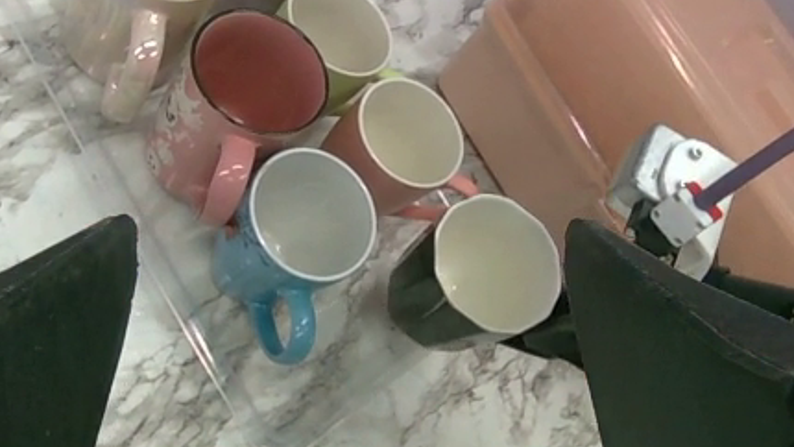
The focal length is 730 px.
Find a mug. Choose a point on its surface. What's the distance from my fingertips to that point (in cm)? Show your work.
Where the fingertips would meet: pixel (350, 235), depth ≈ 14.9 cm
Mug: pixel (300, 235), depth ≈ 44.1 cm
Forward = object depth − fingertip depth = 44.1 − 14.9 = 29.2 cm
Right of the fingertips ≈ -4.4 cm
Down from the fingertips ≈ 3.7 cm
Distance = √(forward² + right² + down²) = √(29.2² + (-4.4)² + 3.7²) = 29.8 cm
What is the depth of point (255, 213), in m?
0.423
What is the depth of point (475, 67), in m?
0.618
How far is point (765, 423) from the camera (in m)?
0.072
